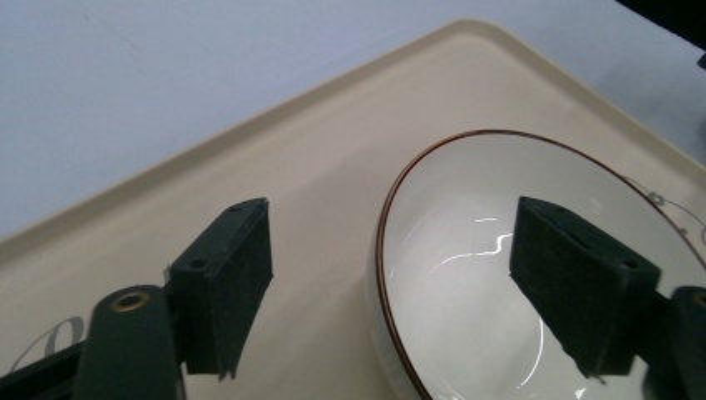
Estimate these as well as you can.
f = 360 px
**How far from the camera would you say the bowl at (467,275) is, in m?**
Around 0.176 m.

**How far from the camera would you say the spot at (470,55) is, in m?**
Around 0.273 m.

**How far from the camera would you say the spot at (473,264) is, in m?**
Around 0.180 m.

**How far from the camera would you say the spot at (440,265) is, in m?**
Around 0.176 m.

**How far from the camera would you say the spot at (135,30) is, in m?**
Around 0.219 m.

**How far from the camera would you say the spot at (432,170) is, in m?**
Around 0.137 m.

